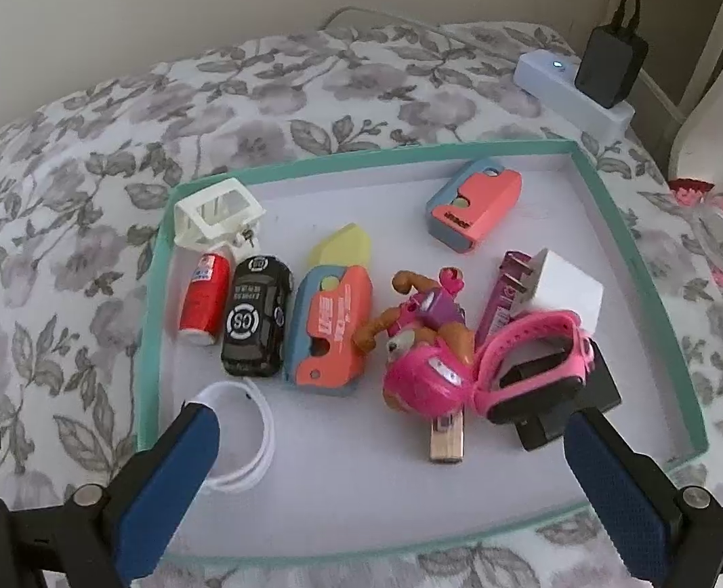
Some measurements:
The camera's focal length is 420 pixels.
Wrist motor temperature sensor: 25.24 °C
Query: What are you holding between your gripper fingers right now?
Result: Nothing, the gripper is empty.
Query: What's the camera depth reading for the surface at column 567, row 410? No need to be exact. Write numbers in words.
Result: Seven inches
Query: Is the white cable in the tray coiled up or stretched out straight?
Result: The white cable is coiled up in a loop.
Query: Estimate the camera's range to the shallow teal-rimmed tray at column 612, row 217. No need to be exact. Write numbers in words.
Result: Nine inches
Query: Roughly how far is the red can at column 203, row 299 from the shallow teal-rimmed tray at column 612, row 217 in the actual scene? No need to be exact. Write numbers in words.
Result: Ten inches
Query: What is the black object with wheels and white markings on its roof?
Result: It is a black toy car.
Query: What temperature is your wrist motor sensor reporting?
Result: 25.24 °C
